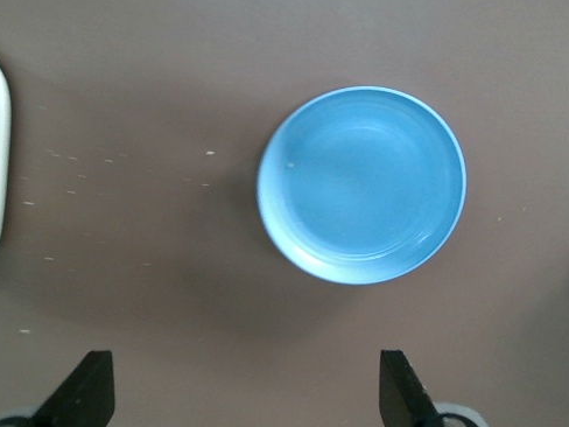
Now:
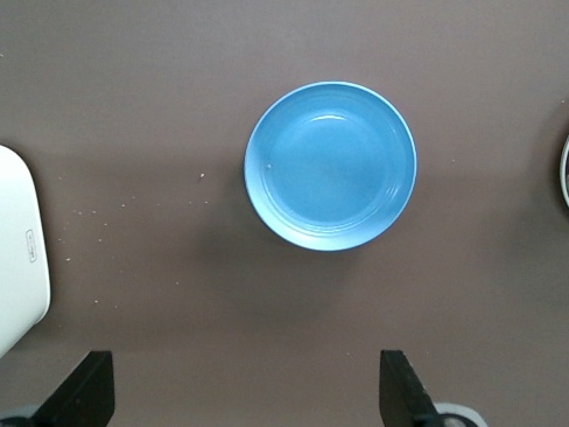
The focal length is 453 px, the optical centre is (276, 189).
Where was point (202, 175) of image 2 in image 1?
[209, 153]
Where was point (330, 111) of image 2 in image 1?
[381, 123]
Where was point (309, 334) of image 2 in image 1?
[278, 358]
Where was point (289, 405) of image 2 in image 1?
[233, 425]
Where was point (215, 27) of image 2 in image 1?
out of view
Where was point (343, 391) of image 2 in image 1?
[296, 426]
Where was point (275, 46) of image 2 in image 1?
[341, 26]
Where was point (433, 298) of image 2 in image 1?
[424, 358]
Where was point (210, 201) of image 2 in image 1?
[211, 184]
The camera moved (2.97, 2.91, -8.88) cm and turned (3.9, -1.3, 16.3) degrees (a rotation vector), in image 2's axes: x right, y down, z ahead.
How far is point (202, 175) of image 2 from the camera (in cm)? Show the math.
Match in image 1: (209, 153)
Lens distortion: small
Corrected for the turn = (209, 153) rotated by (-3.9, 1.3, -16.3) degrees = (216, 202)
Parallax in y = 202 − 175 = 27 px
Pixels from centre = 202 − 189 = 13 px
Depth = (focal length × move down − pixels from centre × move ahead) ÷ parallax = (453 × 2.91 − 13 × (-8.88)) ÷ 27 = (1318.23 − (-115.44)) ÷ 27 = 1433.67 ÷ 27 = 53.1 cm
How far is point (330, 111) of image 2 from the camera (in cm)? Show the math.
Match in image 1: (381, 123)
Lens distortion: small
Corrected for the turn = (381, 123) rotated by (-3.9, 1.3, -16.3) degrees = (372, 126)
Parallax in x = 372 − 330 = 42 px
Pixels from centre = 372 − 276 = 96 px
Depth = (focal length × move right − pixels from centre × move ahead) ÷ parallax = (453 × 2.97 − 96 × (-8.88)) ÷ 42 = (1345.41 − (-852.48)) ÷ 42 = 2197.89 ÷ 42 = 52.3 cm
